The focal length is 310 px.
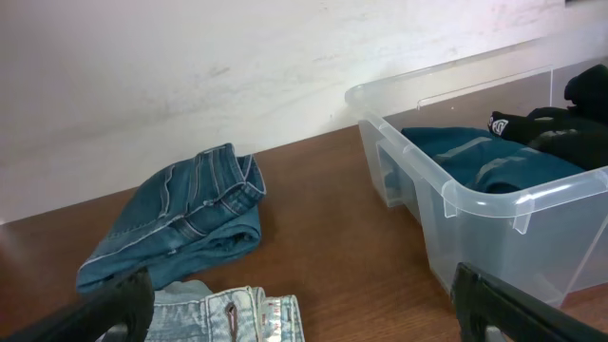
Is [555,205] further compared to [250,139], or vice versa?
[250,139]

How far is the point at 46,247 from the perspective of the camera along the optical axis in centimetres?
49.5

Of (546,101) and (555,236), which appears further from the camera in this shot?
(546,101)

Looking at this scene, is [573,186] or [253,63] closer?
[573,186]

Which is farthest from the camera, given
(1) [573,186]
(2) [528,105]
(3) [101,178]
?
(3) [101,178]

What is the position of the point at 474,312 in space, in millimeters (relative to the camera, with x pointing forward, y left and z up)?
(83, -46, -38)

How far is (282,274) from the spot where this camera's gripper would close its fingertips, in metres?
0.251

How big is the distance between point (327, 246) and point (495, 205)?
21.6 cm

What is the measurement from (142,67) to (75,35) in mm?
105

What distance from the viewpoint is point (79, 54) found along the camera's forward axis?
505 mm

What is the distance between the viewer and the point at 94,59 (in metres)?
0.511

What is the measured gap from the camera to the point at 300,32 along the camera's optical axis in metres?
0.545

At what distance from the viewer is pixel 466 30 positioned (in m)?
0.596

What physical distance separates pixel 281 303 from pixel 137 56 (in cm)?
48.4

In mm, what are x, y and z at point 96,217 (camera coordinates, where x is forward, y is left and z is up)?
(547, 374, -81)

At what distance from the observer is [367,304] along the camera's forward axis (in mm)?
278

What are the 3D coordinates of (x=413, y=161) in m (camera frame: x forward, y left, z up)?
(0.217, -0.076, 0.007)

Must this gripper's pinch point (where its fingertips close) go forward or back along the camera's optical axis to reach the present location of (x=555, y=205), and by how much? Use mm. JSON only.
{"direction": "forward", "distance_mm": 69}

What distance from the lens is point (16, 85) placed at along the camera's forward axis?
509 mm

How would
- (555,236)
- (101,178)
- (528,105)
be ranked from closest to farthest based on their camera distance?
(555,236) → (528,105) → (101,178)

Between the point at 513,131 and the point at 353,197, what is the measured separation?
0.681ft

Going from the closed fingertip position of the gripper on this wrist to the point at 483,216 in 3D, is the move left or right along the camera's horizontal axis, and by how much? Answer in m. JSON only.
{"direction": "right", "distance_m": 0.097}

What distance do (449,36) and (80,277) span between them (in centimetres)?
70.4

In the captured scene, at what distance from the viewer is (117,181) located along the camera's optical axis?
2.006 ft

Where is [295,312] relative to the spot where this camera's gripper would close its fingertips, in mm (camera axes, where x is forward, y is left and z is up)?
(153, 7, -80)

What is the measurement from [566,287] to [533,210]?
12.4 centimetres

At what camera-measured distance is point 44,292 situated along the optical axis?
39.7cm
